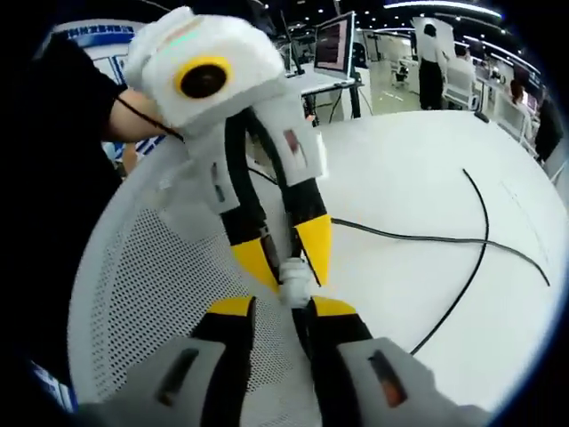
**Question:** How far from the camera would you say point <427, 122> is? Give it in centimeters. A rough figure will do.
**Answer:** 47cm

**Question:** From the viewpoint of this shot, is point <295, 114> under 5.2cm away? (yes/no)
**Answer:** no

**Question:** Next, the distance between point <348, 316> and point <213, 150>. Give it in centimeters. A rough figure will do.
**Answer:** 12cm

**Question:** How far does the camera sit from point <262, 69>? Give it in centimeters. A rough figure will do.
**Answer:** 7cm

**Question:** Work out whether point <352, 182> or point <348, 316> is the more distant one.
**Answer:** point <352, 182>

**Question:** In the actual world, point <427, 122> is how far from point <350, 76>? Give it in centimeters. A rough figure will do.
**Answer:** 33cm

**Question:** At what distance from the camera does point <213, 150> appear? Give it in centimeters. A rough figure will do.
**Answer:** 11cm

